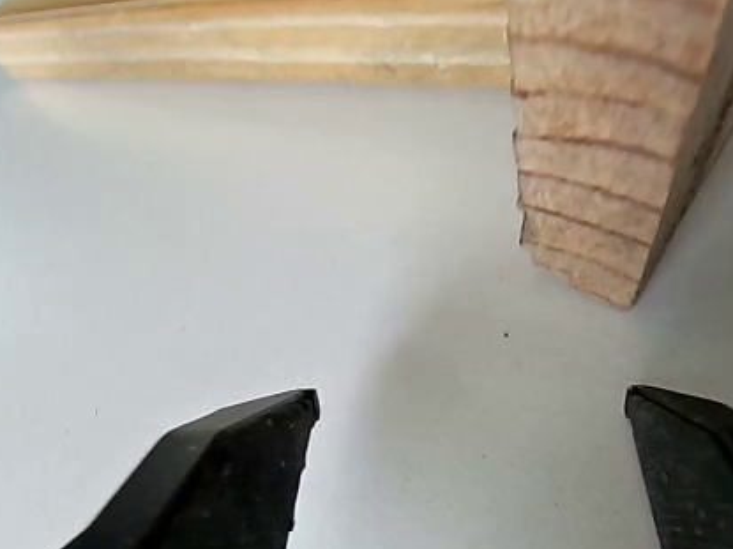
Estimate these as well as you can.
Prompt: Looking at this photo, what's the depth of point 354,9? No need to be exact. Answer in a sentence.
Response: I'd say 16cm.

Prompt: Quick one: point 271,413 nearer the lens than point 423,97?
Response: yes

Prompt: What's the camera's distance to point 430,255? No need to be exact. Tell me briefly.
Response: About 13cm from the camera.

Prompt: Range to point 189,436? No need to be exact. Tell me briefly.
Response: 7cm from the camera.

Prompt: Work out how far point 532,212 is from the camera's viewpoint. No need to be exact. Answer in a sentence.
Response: Its depth is about 10cm.

